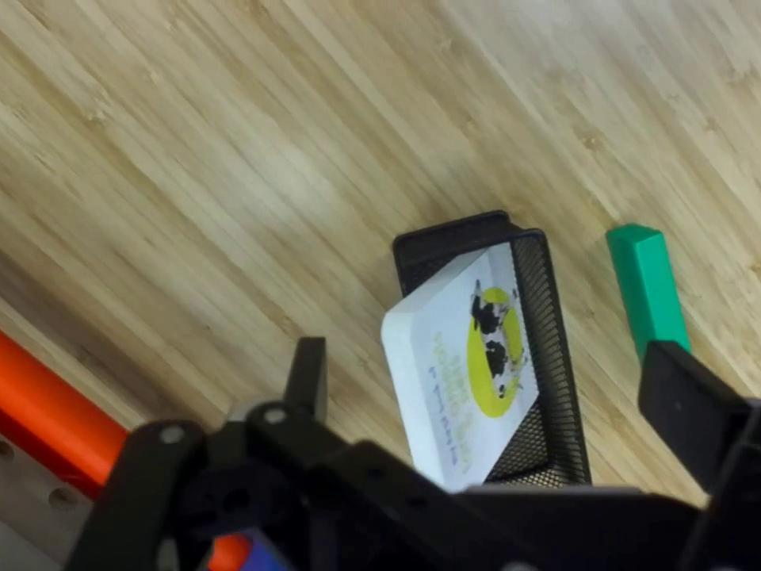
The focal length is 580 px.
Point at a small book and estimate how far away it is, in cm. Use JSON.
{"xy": [455, 334], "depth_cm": 23.3}
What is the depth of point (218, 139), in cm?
26.8
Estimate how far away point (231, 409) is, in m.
0.300
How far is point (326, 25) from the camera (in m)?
0.260
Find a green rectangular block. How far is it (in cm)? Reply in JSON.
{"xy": [635, 240], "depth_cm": 26.9}
